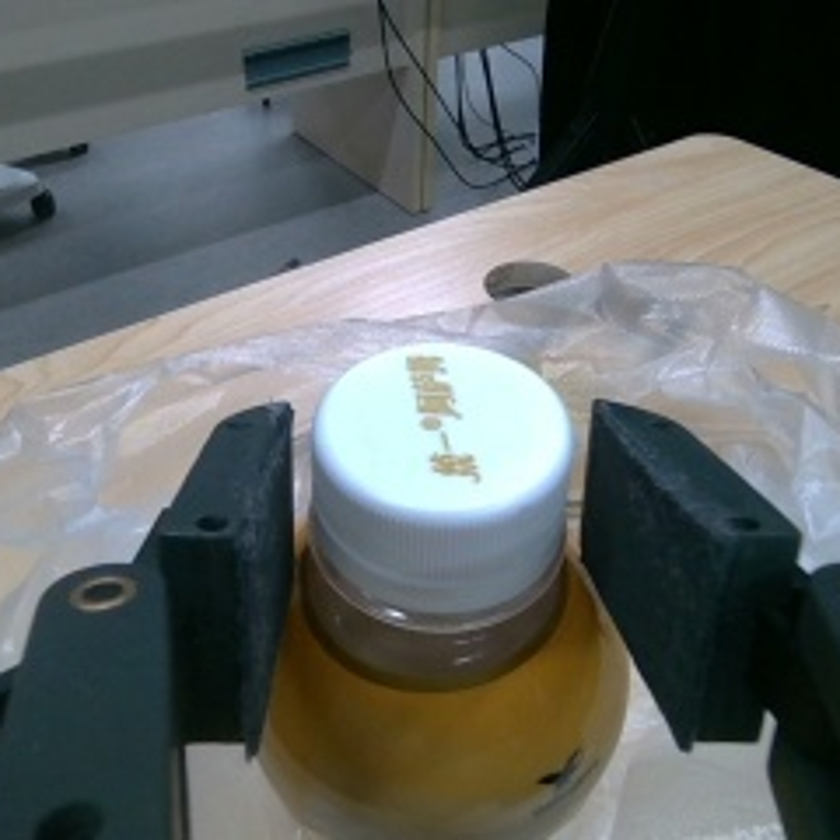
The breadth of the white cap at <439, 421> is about 2.3 centimeters.
